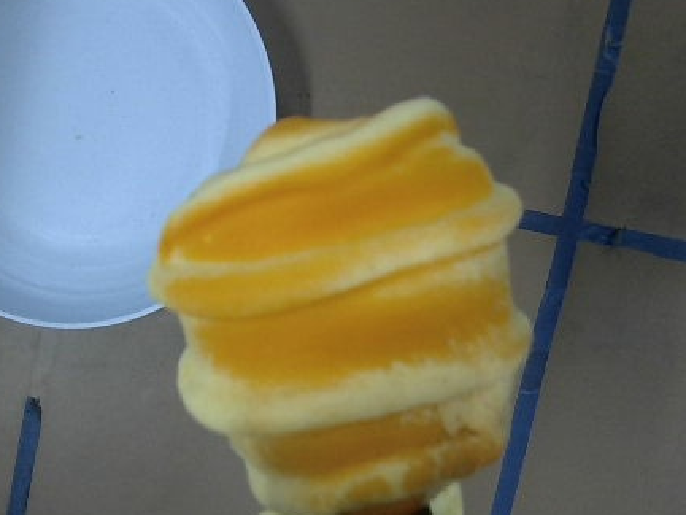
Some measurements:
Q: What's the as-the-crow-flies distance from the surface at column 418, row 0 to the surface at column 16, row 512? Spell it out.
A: thirty-three centimetres
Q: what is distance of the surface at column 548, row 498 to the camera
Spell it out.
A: thirty-eight centimetres
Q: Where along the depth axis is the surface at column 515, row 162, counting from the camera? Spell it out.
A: thirty-six centimetres
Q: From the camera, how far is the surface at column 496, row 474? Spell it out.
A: thirty-eight centimetres
